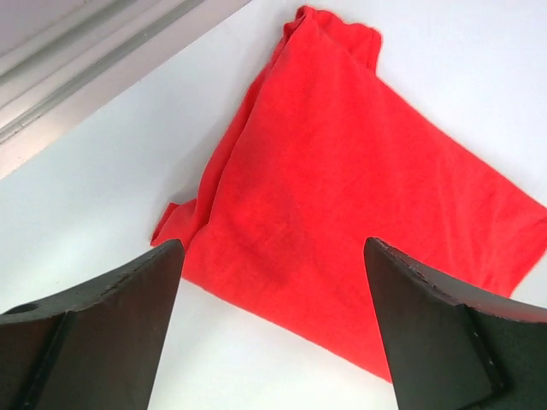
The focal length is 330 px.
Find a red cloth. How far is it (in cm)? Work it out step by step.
Pixel: (326, 162)
Edges: (291, 330), (426, 120)
Apparent size = sqrt((426 - 291)**2 + (330 - 120)**2) = 250 px
Physical size ~ 22.7 cm
Depth = focal length * physical size / apparent size = 330 * 22.7 / 250 = 30.0 cm
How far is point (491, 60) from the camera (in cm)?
35.6
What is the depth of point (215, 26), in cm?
25.8
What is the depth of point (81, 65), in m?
0.23
